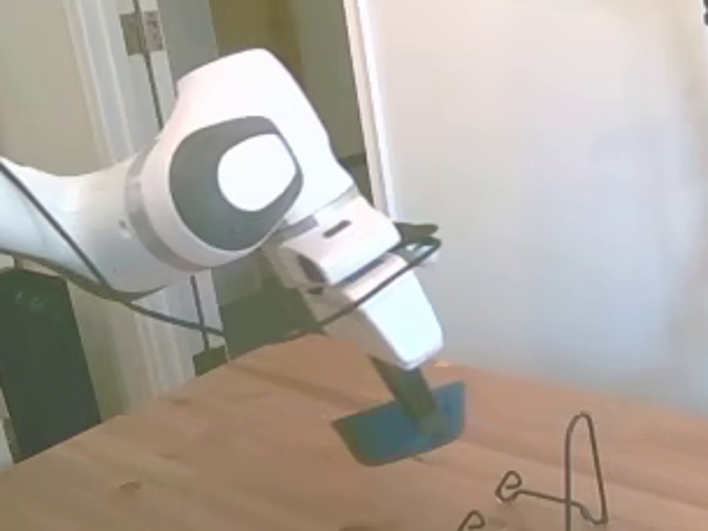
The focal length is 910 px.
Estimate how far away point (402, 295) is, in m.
0.642
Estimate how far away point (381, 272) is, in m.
0.645
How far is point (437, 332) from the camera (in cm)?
65.0
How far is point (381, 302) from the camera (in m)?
0.637
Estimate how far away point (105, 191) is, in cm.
62.7
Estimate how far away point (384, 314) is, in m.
0.637
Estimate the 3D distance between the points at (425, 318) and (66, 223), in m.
0.259
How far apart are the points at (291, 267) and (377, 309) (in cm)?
8.5
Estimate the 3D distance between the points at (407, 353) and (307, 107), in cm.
19.8
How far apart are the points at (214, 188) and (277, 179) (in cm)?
5.0
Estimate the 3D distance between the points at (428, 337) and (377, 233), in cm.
8.3
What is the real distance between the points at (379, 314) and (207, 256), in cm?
12.4
